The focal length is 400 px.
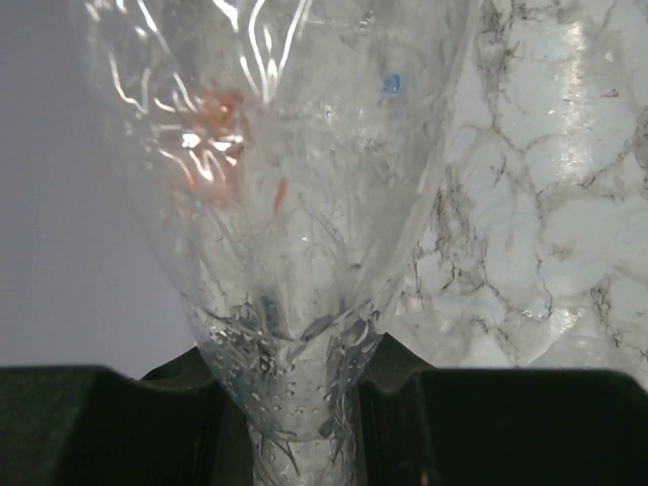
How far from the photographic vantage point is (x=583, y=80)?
1.054ft

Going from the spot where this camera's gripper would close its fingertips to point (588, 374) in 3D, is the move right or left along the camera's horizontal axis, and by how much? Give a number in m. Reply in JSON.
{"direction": "right", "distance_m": 0.029}

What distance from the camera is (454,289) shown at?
0.392m

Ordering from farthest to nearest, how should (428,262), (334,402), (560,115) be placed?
(428,262), (560,115), (334,402)

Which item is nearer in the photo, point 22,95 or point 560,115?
point 560,115

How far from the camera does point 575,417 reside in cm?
3.2

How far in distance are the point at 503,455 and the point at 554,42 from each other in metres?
0.403

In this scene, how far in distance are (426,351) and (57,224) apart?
514 millimetres

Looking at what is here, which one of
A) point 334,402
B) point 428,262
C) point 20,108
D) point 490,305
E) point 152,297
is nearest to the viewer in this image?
point 334,402

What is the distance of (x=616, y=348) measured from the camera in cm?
30.7

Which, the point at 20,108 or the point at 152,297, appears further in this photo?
the point at 152,297

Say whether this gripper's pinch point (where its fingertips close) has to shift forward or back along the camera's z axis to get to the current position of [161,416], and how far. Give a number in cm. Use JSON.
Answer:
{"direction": "back", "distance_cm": 10.2}

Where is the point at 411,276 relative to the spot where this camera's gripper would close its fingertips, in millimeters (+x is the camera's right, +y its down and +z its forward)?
(97, 12, 274)

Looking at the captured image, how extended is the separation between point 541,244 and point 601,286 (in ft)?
0.181

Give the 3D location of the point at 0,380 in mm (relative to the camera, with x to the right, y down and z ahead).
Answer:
(-30, 12, 36)

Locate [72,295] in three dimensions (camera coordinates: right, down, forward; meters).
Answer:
(-0.363, 0.067, 0.561)

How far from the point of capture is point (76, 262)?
0.563 metres

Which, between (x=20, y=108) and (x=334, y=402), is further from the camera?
(x=20, y=108)

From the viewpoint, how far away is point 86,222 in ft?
1.874

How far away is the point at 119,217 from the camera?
1.991 ft

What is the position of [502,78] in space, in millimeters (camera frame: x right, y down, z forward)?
(162, -156, 362)

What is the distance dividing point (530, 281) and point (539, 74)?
7.15 inches

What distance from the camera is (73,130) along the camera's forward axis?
55.4 centimetres

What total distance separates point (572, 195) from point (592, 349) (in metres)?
0.126

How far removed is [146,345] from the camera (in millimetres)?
644

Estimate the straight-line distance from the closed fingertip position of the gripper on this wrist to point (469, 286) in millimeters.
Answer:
275

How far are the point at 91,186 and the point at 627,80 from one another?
2.092 ft
